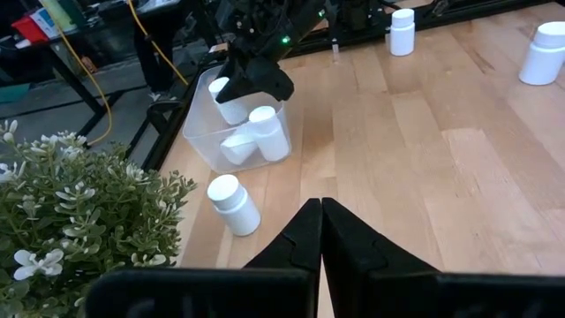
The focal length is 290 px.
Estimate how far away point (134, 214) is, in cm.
18.9
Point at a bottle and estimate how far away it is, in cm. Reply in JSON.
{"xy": [228, 195], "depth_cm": 29.7}
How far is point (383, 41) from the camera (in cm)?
57.7
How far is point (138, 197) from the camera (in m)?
0.19
